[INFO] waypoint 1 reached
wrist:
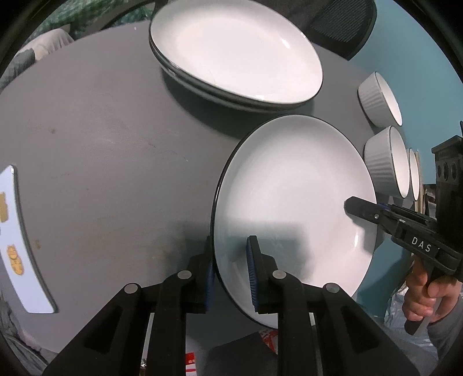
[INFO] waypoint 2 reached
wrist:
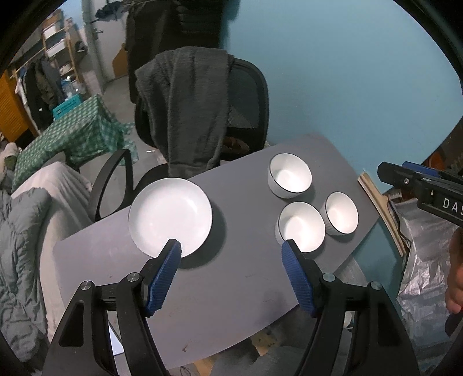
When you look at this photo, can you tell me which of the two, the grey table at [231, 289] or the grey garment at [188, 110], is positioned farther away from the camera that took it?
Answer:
The grey garment
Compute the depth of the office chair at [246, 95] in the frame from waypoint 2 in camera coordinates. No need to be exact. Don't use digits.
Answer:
Forty-four centimetres
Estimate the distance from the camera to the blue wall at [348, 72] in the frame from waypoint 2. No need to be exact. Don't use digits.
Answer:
Thirty-four centimetres
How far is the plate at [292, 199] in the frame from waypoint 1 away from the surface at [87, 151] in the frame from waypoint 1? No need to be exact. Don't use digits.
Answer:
Seventeen centimetres
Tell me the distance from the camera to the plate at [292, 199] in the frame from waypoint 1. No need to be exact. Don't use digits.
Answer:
Fourteen centimetres
